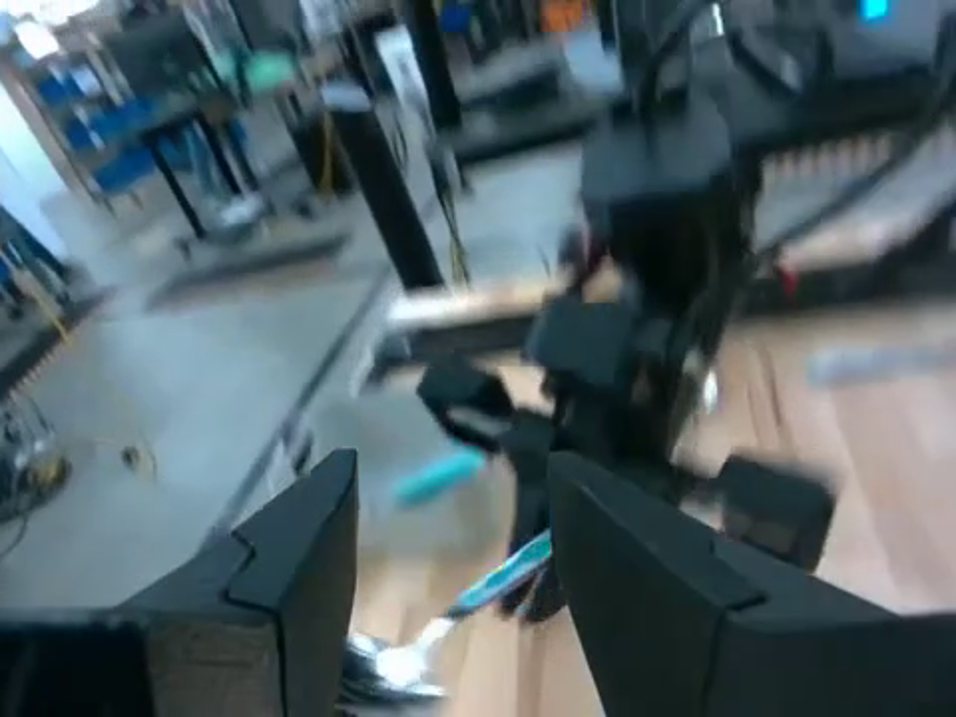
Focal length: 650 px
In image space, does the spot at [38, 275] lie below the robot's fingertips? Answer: No.
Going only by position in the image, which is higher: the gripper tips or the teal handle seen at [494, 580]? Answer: The gripper tips are higher in the image.
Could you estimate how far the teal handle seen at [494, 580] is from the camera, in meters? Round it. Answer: Around 0.28 m.
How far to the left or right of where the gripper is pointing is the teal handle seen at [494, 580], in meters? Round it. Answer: Probably 0.03 m right.
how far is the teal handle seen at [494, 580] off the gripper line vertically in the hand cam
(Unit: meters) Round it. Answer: Should be 0.13 m down.
